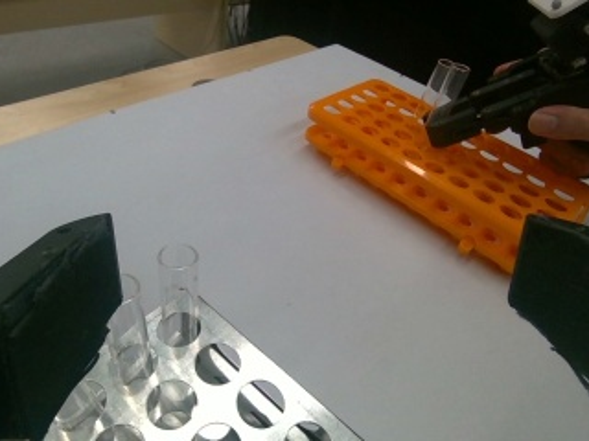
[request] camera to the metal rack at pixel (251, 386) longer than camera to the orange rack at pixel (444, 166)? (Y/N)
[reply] N
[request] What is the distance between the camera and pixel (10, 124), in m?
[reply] Looks like 0.396m.
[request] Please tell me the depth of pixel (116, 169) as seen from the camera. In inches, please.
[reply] About 13.6in.
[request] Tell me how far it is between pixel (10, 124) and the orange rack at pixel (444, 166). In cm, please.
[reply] I'd say 42.9cm.
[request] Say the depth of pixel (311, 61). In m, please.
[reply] Roughly 0.584m from the viewpoint.
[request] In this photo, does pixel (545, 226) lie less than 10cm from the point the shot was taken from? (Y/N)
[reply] Y
